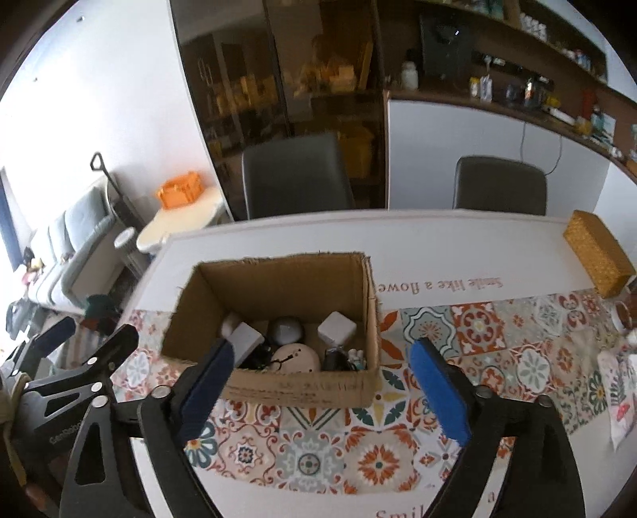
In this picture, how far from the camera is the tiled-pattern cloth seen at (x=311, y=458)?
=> around 25.7 cm
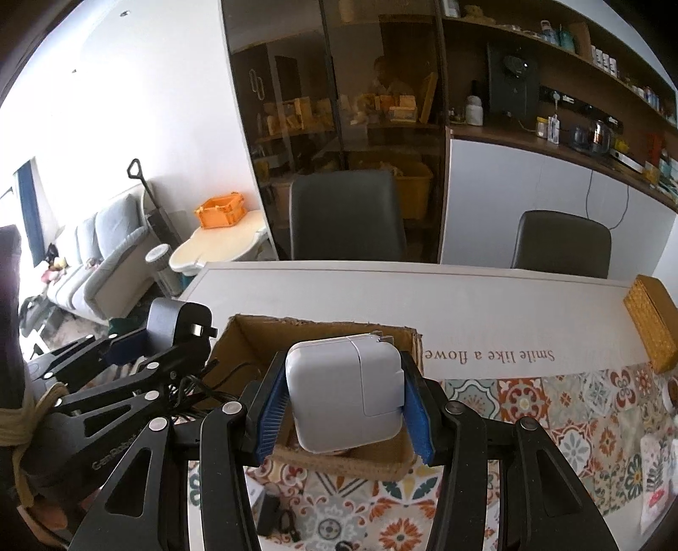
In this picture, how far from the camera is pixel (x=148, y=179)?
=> around 152.3 cm
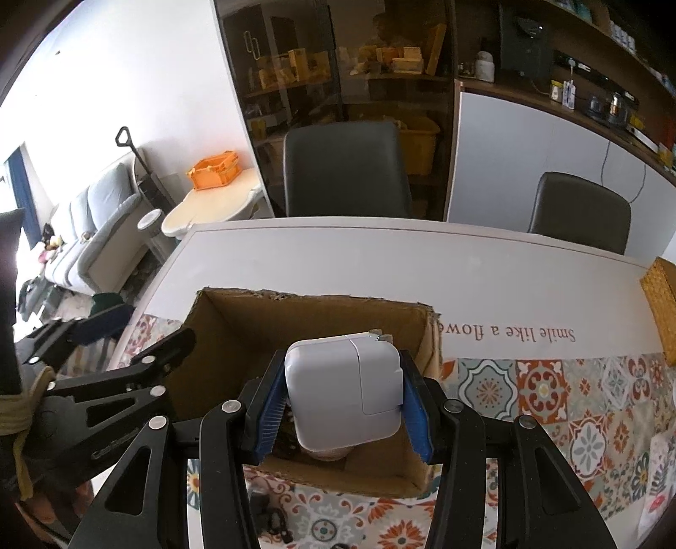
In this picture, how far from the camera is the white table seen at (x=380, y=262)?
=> around 45.0 cm
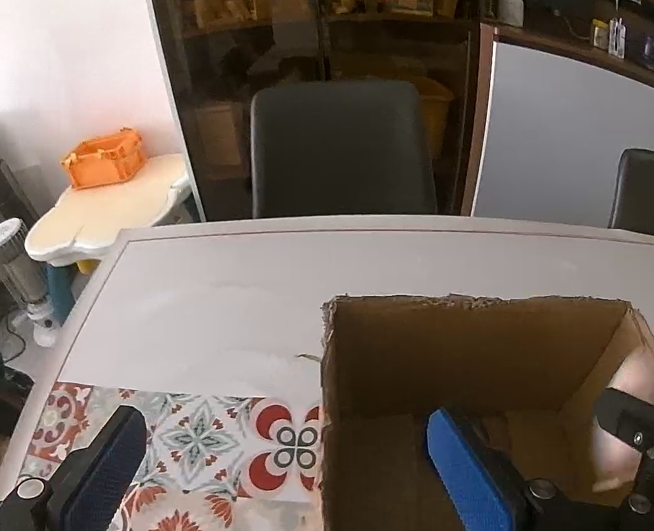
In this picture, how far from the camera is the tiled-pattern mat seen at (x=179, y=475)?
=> around 28.2 cm
